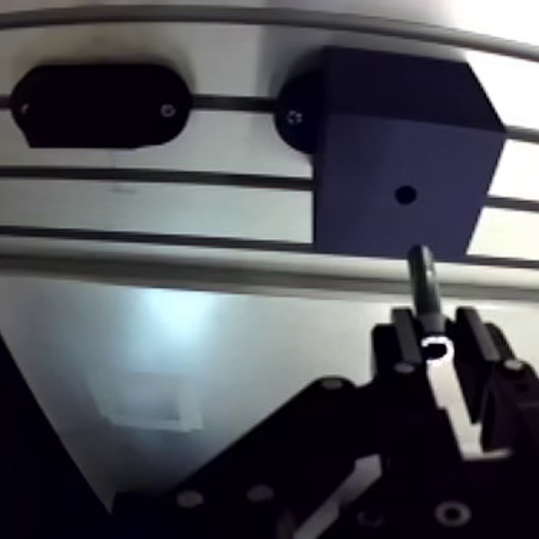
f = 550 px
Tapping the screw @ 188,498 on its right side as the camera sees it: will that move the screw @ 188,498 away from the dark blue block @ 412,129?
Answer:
yes
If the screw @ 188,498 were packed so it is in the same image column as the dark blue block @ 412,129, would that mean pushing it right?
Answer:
yes
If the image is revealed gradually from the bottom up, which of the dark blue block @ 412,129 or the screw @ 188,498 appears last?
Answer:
the dark blue block
